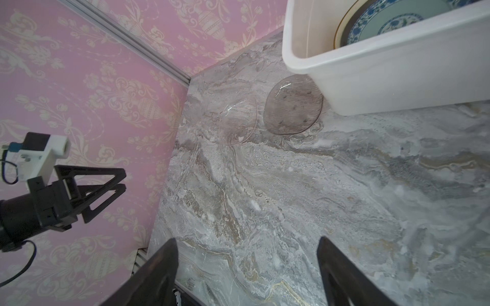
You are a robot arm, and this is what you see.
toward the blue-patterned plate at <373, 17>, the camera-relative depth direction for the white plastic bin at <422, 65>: farther
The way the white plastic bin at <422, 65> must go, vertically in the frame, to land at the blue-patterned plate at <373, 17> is up.
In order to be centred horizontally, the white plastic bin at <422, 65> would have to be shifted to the left.
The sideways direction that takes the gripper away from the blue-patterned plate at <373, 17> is left.
